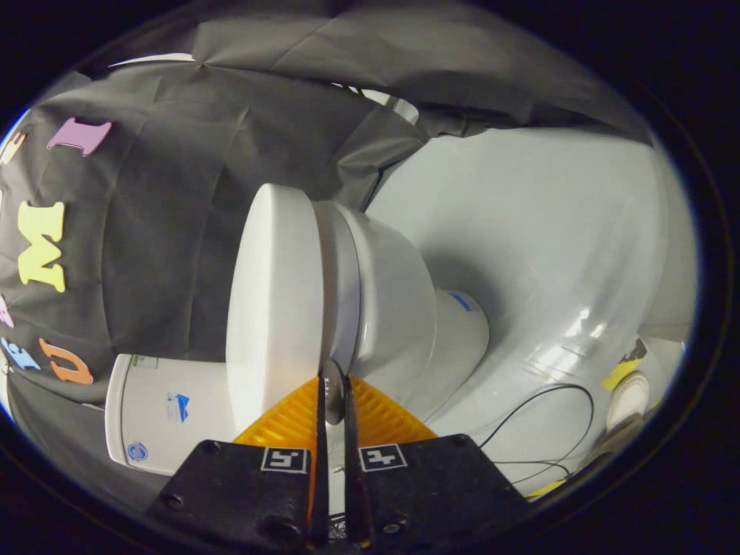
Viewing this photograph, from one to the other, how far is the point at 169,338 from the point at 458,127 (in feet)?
4.711

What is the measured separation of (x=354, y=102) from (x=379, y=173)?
346mm

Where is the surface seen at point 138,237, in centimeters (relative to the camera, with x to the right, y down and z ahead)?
(-82.2, -17.9, 58.6)

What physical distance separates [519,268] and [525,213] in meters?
0.140

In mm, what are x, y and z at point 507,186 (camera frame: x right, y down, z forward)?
(333, -242, 479)

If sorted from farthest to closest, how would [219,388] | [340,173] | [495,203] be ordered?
1. [340,173]
2. [495,203]
3. [219,388]

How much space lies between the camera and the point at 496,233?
488 mm

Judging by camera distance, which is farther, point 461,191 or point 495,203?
point 461,191

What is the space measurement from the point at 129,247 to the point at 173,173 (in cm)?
35.7

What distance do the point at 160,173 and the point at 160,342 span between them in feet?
2.671

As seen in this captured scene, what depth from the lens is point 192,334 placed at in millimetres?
860

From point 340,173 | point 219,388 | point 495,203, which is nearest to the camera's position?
point 219,388

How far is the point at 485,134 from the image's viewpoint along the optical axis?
0.539 meters

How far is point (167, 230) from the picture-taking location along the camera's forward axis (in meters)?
0.663

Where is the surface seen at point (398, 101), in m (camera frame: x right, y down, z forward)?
(0.201, -1.070, 0.983)

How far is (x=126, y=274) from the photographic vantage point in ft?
1.926

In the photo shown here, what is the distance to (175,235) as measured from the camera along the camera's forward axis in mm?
690

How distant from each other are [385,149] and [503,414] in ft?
3.169

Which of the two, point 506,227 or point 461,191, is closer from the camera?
point 506,227

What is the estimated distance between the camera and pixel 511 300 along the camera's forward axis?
1.409 feet

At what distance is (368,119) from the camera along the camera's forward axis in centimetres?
73.9

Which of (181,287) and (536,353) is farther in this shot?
(181,287)

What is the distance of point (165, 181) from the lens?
583 mm
